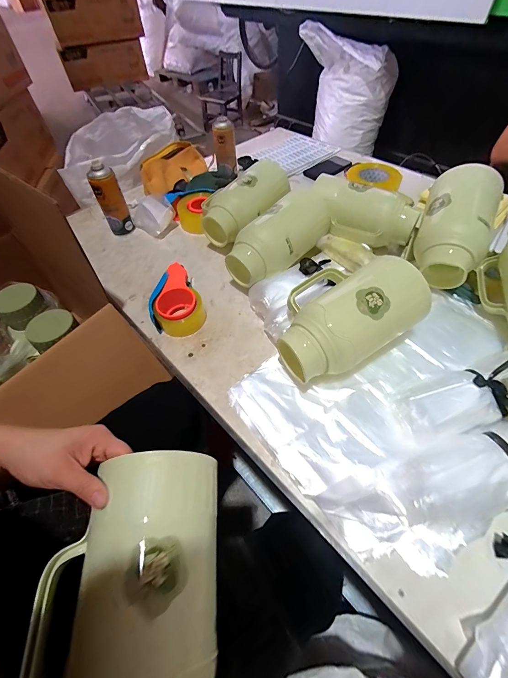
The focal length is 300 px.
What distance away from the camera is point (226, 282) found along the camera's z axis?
715mm

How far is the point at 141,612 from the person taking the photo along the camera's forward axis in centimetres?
25.7

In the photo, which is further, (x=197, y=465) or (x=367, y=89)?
(x=367, y=89)

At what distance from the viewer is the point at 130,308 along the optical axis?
687mm

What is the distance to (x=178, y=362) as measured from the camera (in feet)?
1.954

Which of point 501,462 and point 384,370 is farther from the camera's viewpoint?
point 384,370

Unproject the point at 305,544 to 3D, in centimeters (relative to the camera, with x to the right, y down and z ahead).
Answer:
(6.6, 26.2, 39.6)

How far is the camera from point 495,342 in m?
0.548

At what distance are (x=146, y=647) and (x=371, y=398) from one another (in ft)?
1.318

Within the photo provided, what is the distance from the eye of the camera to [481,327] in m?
0.572

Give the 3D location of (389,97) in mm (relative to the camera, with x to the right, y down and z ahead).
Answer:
(803, -1435, 1758)

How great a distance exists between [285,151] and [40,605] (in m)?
1.310

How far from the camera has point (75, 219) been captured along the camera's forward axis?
93.1 centimetres

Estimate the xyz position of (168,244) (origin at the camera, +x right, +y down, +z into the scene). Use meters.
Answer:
(-0.230, -0.256, 0.809)

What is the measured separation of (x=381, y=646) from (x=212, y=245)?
38.31 inches

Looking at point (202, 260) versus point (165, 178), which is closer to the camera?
point (202, 260)

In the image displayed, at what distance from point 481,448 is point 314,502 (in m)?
0.242

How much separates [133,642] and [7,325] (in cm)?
71.1

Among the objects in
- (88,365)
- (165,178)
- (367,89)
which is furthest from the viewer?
(367,89)

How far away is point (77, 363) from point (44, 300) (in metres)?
0.267

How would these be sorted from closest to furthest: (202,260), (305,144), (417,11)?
(202,260)
(305,144)
(417,11)

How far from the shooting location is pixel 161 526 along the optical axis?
0.290 metres

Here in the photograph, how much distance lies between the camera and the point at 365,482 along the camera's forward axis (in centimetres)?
42.3
